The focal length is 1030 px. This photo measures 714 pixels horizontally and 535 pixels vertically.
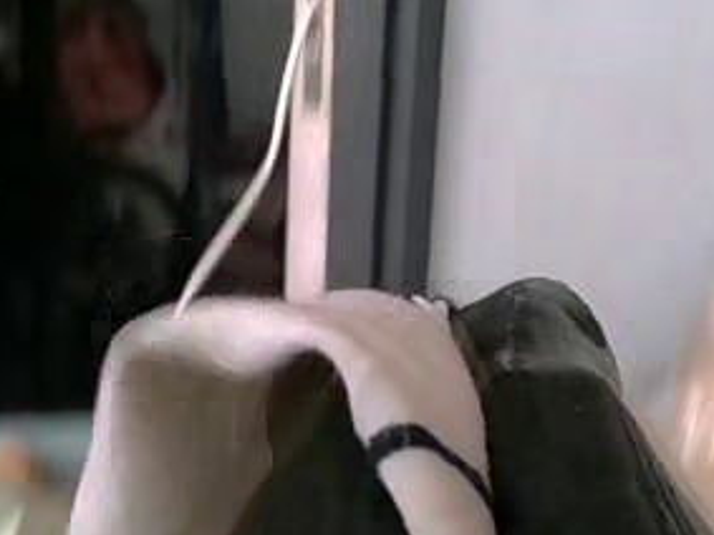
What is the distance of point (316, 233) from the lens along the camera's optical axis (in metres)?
1.074

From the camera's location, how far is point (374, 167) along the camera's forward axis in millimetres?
916

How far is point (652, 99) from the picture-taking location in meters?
0.839

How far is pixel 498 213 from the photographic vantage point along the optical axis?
90.8 cm

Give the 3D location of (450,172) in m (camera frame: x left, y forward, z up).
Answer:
(-0.084, 0.910, 0.084)

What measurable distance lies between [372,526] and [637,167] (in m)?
0.835

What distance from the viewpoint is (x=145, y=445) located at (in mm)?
82

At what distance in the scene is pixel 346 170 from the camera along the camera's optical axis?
3.047ft

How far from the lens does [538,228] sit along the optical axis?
0.897m

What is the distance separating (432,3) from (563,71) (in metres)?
0.126

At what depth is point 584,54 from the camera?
85.2 cm

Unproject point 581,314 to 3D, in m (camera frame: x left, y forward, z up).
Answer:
(-0.021, 0.094, -0.004)

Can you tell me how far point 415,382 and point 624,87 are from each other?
0.823m

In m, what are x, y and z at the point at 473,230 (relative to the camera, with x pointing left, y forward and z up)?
(-0.105, 0.920, 0.033)

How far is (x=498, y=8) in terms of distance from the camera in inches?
34.01

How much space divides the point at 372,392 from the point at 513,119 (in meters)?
0.841
